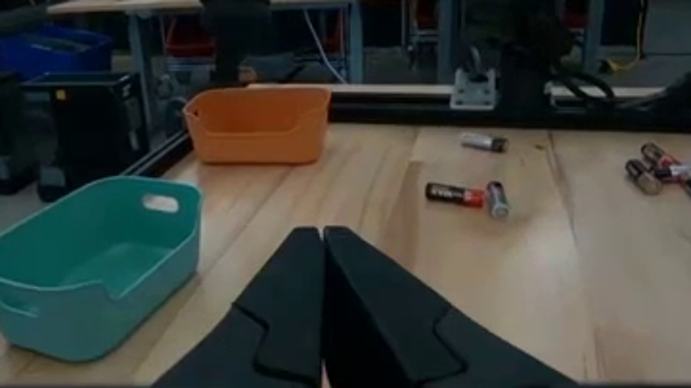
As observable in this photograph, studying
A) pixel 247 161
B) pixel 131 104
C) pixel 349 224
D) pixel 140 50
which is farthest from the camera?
pixel 140 50

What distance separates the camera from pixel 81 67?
10.288ft

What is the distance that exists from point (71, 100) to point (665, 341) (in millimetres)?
2472

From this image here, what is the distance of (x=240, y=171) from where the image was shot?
2.097ft

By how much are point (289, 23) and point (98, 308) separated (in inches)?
124.77

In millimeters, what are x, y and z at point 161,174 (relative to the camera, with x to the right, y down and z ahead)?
(-194, -20, 632)

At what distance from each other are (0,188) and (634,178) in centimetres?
276.3

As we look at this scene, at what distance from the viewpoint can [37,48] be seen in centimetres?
309.0

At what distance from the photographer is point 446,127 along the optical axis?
29.40 inches

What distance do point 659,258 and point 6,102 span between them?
2.750m

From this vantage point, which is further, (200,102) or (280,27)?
(280,27)

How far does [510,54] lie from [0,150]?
8.422 feet

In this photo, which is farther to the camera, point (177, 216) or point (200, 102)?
point (200, 102)

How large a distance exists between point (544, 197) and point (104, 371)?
15.33 inches

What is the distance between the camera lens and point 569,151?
0.659 meters

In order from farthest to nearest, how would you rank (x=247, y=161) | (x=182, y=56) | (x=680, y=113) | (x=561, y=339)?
(x=182, y=56)
(x=680, y=113)
(x=247, y=161)
(x=561, y=339)

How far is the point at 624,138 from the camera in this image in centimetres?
68.9

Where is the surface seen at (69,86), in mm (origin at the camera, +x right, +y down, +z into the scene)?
(-1135, -439, 2402)

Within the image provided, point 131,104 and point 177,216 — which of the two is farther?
point 131,104

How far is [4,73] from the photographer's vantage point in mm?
2634

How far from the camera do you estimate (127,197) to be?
47.9 cm

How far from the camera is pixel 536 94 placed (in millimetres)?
725

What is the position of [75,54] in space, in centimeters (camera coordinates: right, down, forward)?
(-142.9, -73.7, 308.1)
